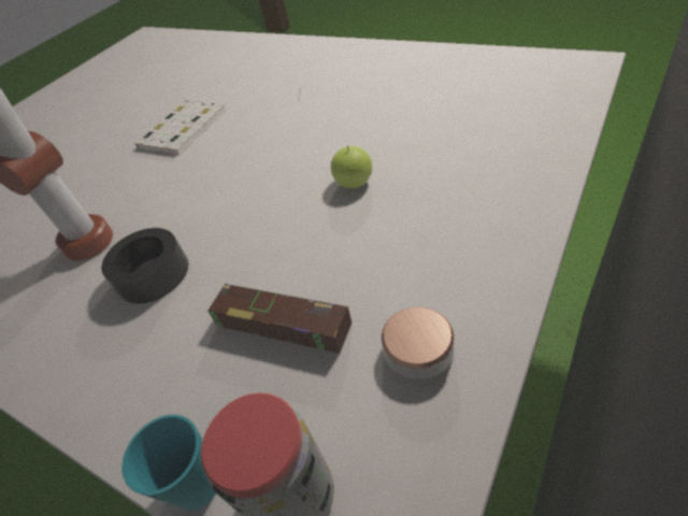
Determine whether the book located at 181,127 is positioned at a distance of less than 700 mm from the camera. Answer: no
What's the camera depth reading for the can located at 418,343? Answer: about 539 mm
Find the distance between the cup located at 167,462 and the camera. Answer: about 496 mm
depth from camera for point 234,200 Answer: about 840 mm
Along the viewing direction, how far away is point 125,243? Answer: about 731 mm
